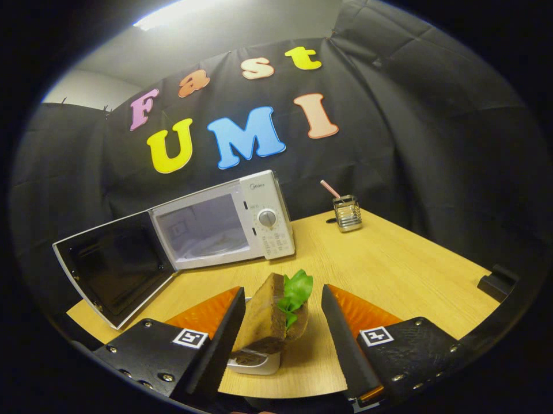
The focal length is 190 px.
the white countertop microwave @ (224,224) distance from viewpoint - 21.6 in.
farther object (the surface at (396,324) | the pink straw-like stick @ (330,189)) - The pink straw-like stick @ (330,189).
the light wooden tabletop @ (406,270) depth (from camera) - 9.3 in.
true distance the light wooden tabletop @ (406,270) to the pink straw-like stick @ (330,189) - 16.5 in.
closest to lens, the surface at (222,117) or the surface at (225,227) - The surface at (225,227).
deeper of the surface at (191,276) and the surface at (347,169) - The surface at (347,169).
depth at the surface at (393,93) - 21.5 in.
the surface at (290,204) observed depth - 34.1 in.
